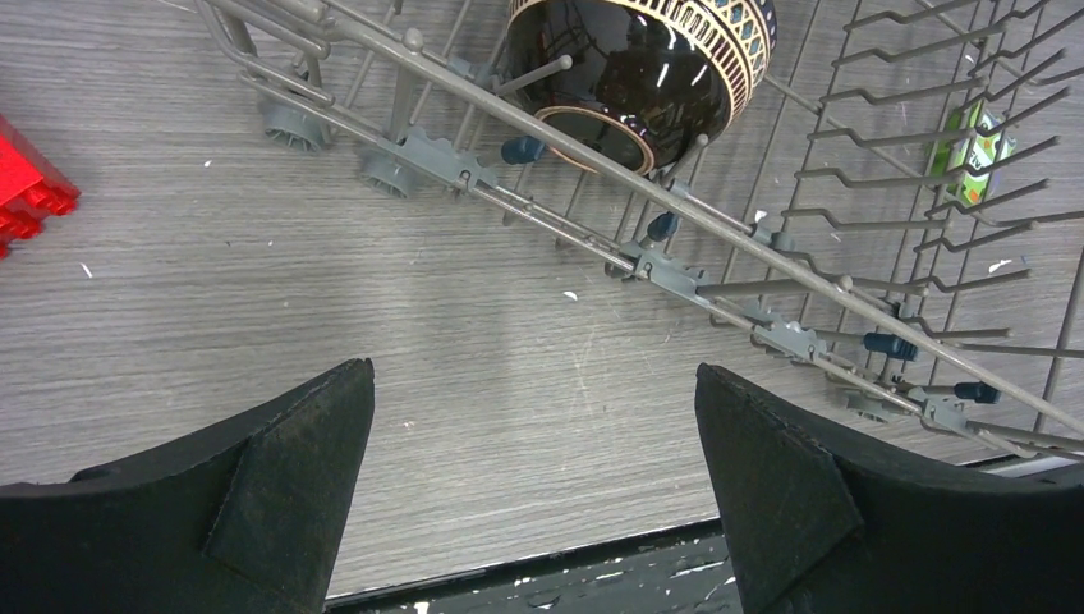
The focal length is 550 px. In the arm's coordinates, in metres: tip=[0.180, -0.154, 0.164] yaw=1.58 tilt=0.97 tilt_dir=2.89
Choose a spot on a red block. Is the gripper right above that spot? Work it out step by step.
Red block: pixel (38, 195)
Spot straight below the gripper: (435, 356)
Offset right in the image ~ -0.162 m
Offset up in the image ~ 0.066 m
Image right, in the arm's axes = (cos(yaw), sin(yaw)) = (cos(1.58), sin(1.58)) = (-0.009, 1.000)
Image up, in the arm's axes = (-sin(yaw), cos(yaw)) = (-1.000, -0.009)
Move = offset right * image right + offset up * image up = -0.162 * (-0.009, 1.000) + 0.066 * (-1.000, -0.009) = (-0.065, -0.163) m
Target = tip + move = (0.180, -0.154) + (-0.065, -0.163) = (0.115, -0.317) m
Length of the move = sqrt((-0.065)**2 + (-0.163)**2) = 0.175 m
Lined up (within 0.02 m)? 0.175 >= 0.02, so no
